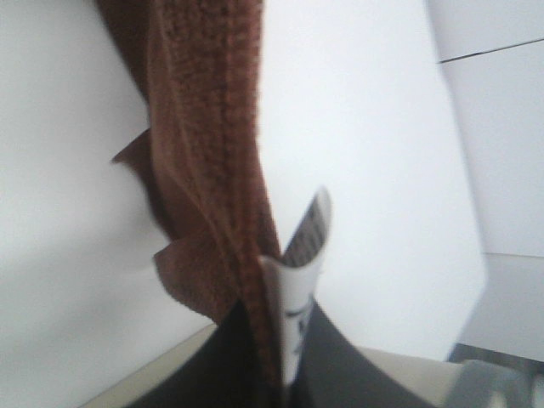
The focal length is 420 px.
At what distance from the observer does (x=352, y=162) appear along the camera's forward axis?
472 mm

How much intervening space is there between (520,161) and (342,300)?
320 mm

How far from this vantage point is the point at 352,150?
472mm

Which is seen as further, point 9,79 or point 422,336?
point 422,336

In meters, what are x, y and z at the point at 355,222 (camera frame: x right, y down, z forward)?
(0.094, 0.037, 0.477)

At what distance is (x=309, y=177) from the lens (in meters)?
0.429

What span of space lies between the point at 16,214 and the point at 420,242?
473mm

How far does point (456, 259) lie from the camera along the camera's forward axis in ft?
2.066

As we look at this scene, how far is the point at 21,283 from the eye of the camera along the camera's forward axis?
9.00 inches

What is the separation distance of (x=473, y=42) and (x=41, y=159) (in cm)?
49.2

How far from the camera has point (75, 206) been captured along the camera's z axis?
25.8cm

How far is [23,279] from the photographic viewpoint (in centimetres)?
23.0

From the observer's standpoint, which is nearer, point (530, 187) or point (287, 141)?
point (287, 141)

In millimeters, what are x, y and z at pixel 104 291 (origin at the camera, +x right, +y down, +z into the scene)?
(-104, 64, 265)

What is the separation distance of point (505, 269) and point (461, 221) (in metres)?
0.111

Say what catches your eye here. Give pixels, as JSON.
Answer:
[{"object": "white label", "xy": [305, 241]}]

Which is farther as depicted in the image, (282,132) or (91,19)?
(282,132)

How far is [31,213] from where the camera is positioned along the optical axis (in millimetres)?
237
